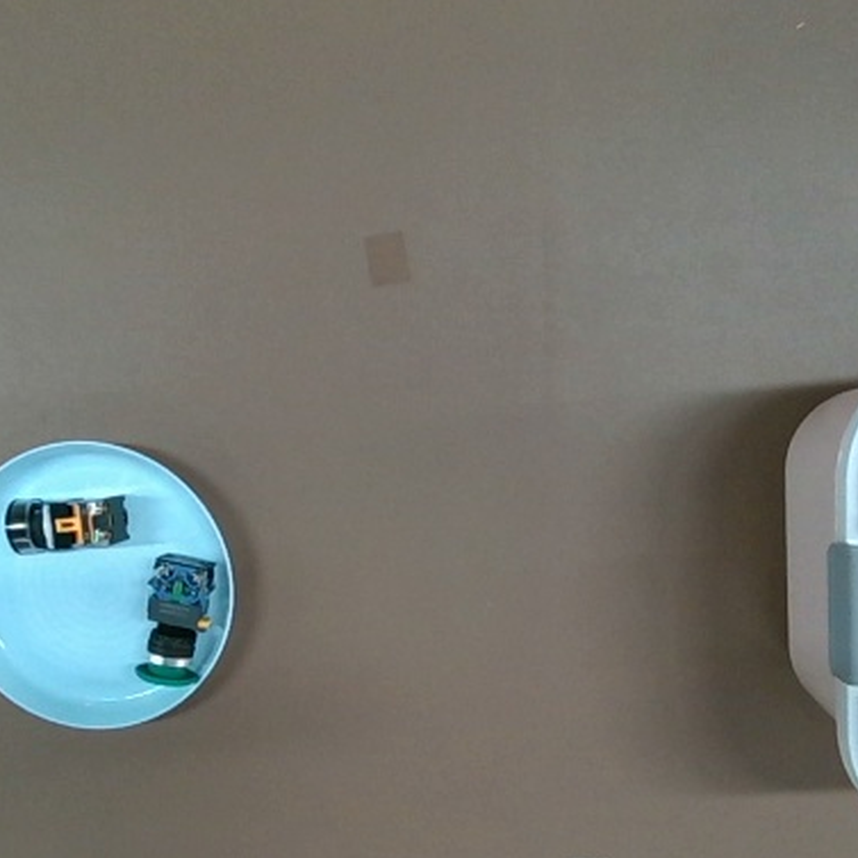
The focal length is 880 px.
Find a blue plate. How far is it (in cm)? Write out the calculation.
Pixel: (53, 629)
Edge pixels: (89, 442), (89, 727)
Size in the image = 727 - 442 = 285 px
Physical size ≈ 18.3 cm
Distance = focal length × physical size / size in the image = 880 × 18.3 / 285 = 56.5 cm
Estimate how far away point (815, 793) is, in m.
0.56
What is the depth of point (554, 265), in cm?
52.3
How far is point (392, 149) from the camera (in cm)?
51.8
